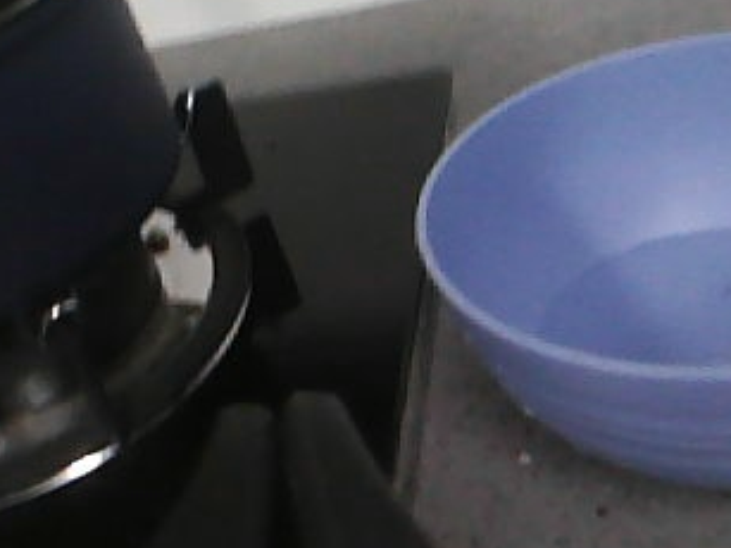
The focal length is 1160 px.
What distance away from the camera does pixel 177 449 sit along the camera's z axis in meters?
0.37

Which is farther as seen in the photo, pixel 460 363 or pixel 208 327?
pixel 208 327

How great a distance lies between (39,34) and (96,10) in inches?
1.00

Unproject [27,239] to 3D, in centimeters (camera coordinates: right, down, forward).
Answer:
(-9.6, -1.0, 32.5)

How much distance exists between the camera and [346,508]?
3.62 inches

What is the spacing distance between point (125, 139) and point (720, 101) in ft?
0.58

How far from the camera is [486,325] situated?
0.27 metres

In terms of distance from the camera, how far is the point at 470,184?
344 millimetres

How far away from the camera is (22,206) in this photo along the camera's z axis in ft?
1.05

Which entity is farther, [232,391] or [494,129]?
[232,391]

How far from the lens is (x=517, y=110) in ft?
1.16

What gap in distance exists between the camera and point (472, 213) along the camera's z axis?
343mm

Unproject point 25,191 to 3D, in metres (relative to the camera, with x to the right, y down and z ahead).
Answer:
(-0.095, -0.023, 0.319)

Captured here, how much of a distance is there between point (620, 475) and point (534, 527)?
0.090ft

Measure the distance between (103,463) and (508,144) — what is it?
0.16 m

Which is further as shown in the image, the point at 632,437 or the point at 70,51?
the point at 70,51

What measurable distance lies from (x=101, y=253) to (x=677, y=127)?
0.18 meters

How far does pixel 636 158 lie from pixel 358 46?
9.85 inches

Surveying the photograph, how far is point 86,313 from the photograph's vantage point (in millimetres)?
370

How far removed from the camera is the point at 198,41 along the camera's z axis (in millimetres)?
648

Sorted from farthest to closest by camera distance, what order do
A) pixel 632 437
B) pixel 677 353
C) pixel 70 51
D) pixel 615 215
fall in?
1. pixel 615 215
2. pixel 677 353
3. pixel 70 51
4. pixel 632 437

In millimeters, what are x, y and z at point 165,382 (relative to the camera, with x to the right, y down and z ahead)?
(-66, 36, 386)

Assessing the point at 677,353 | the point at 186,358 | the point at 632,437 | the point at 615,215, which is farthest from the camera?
the point at 186,358
